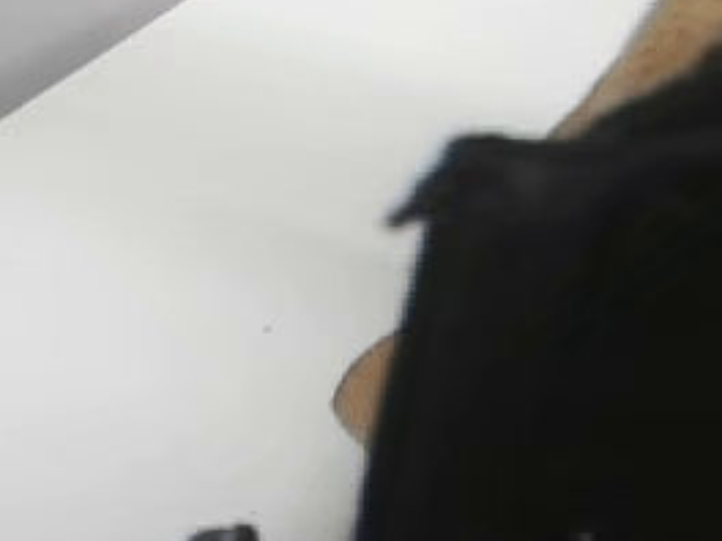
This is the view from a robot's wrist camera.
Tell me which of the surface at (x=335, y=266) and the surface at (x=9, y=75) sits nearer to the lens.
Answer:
The surface at (x=335, y=266)
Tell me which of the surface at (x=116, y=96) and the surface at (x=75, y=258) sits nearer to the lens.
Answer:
The surface at (x=75, y=258)
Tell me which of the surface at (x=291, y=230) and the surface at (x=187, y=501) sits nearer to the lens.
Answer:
The surface at (x=187, y=501)
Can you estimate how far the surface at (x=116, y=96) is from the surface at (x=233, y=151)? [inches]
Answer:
Around 2.3 inches
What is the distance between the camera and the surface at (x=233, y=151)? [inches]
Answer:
Around 19.3 inches
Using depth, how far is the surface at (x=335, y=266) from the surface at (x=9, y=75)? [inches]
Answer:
Around 6.3 inches
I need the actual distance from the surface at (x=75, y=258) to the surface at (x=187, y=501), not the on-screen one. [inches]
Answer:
Around 4.5 inches
